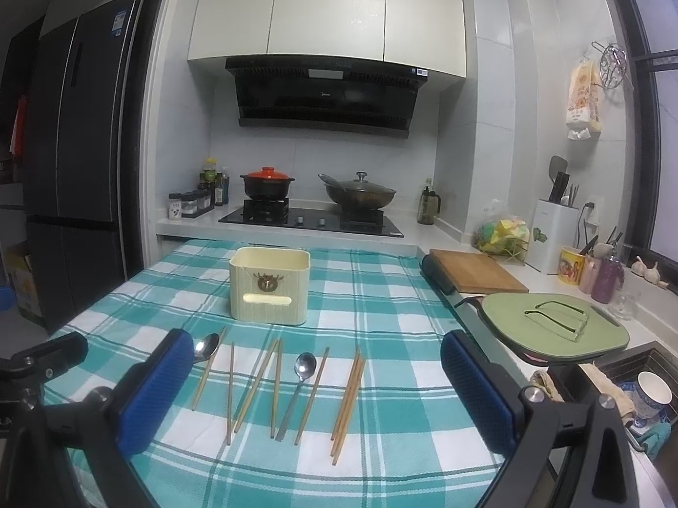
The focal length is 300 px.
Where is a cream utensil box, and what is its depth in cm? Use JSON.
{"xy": [268, 279], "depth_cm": 56.7}
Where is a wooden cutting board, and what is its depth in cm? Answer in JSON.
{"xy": [474, 273], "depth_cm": 73.5}
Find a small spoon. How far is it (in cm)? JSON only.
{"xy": [306, 360], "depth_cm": 45.9}
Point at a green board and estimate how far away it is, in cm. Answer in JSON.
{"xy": [544, 327], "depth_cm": 44.9}
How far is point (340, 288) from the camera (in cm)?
78.7
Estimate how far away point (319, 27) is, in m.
1.037
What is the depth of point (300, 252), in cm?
68.2
